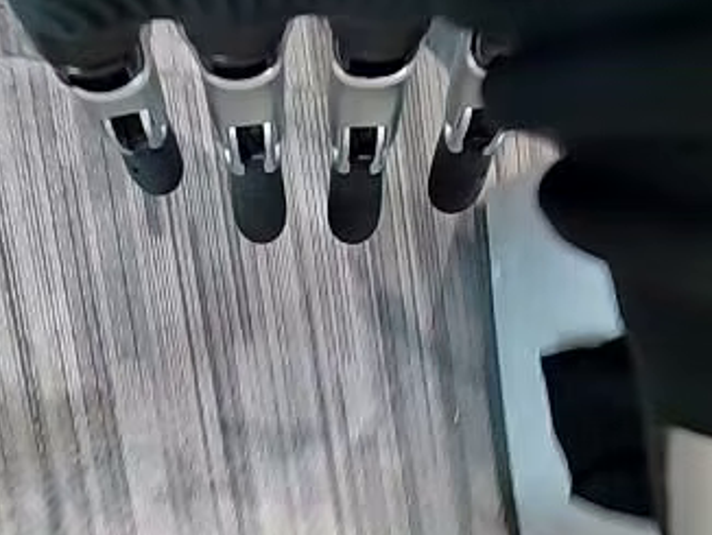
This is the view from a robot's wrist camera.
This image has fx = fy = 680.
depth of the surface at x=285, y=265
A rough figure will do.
roughly 625 mm
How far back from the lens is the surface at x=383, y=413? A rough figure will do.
roughly 651 mm
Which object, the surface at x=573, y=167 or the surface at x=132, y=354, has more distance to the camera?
the surface at x=132, y=354
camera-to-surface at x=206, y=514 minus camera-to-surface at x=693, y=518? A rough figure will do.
roughly 417 mm
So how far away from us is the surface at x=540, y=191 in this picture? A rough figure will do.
roughly 85 mm
